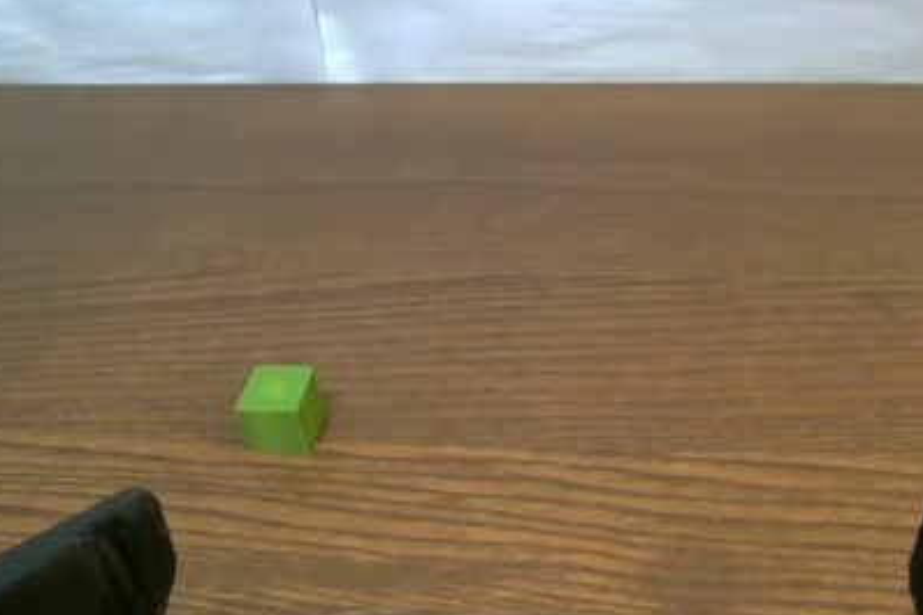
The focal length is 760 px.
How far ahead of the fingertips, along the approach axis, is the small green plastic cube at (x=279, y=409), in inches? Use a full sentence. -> Ignoring sideways offset, the small green plastic cube at (x=279, y=409) is ahead of the fingertips along the tool axis by 7.1 in.
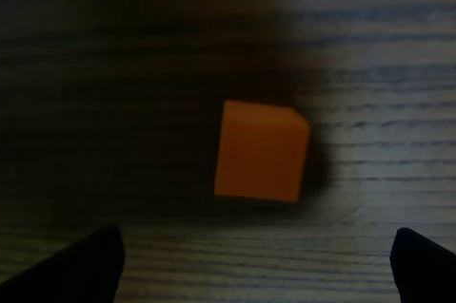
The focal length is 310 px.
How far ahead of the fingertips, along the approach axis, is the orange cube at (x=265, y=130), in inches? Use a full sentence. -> Ignoring sideways offset, the orange cube at (x=265, y=130) is ahead of the fingertips along the tool axis by 0.4 in.
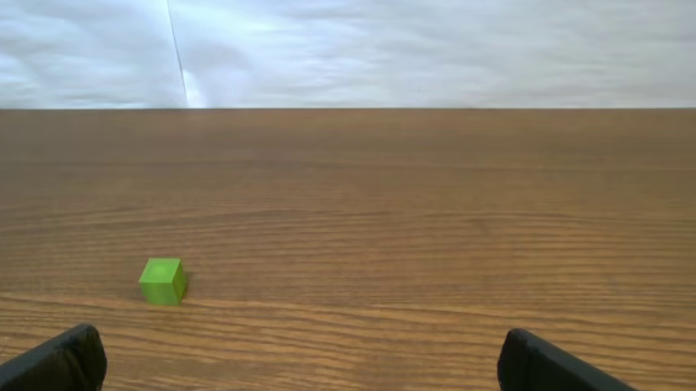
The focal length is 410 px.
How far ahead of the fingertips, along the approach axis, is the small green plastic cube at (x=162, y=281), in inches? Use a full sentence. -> Ignoring sideways offset, the small green plastic cube at (x=162, y=281) is ahead of the fingertips along the tool axis by 7.1 in.
